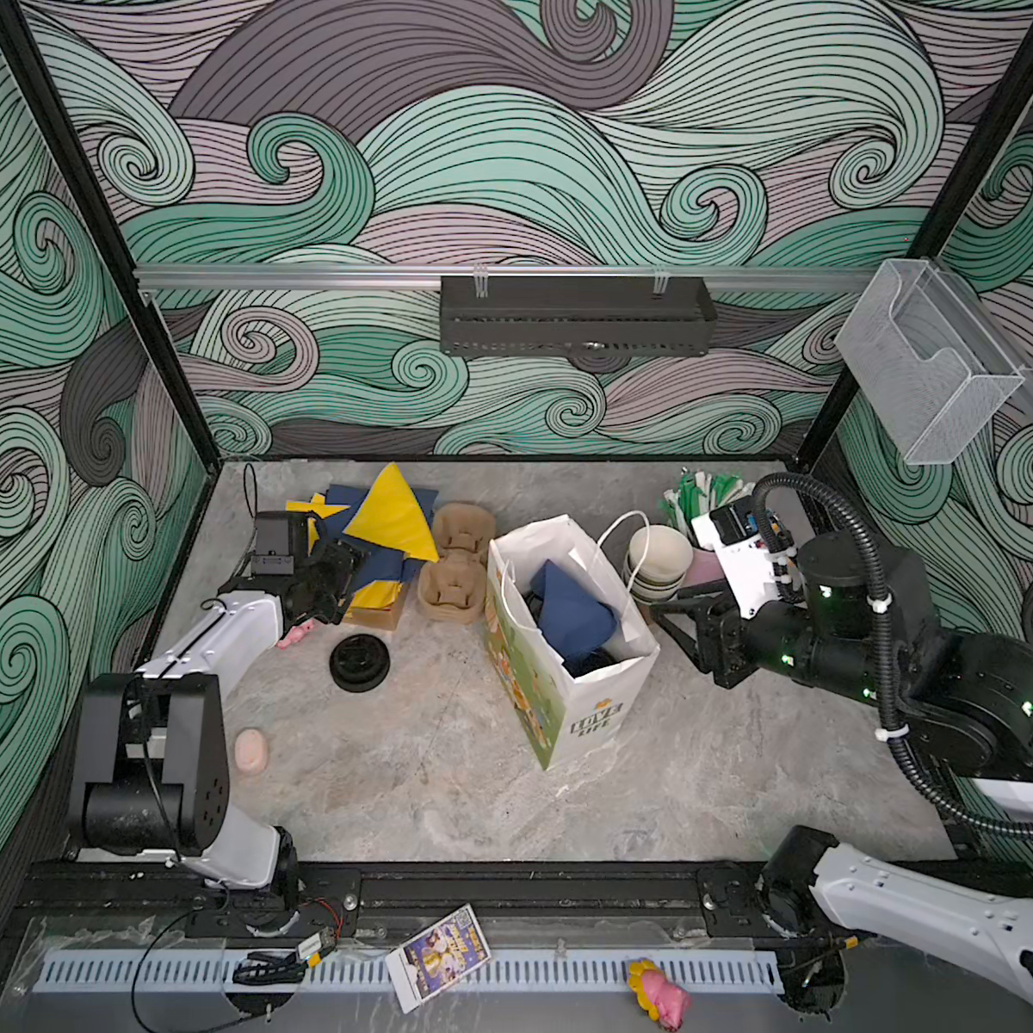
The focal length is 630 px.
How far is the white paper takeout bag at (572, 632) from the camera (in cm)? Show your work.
Edge pixels: (563, 514), (581, 750)
Physical size ≈ 29.7 cm
Size in pixels = √((581 - 563)² + (750 - 514)²) = 237 px
Depth = focal length × physical size / size in pixels = 630 × 29.7 / 237 = 78.9 cm
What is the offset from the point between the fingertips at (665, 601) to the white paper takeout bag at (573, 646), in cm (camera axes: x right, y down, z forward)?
-6.6, 7.7, 15.5
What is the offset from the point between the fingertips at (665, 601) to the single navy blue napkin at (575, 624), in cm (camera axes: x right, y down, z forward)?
-6.2, 5.3, 16.9
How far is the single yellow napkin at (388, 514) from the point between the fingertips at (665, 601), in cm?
57.0
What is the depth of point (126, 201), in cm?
89.3
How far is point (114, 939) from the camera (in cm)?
72.6
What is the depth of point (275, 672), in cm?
95.6
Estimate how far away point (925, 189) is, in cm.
88.1
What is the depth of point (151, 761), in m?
0.470
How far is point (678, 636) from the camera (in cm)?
56.1
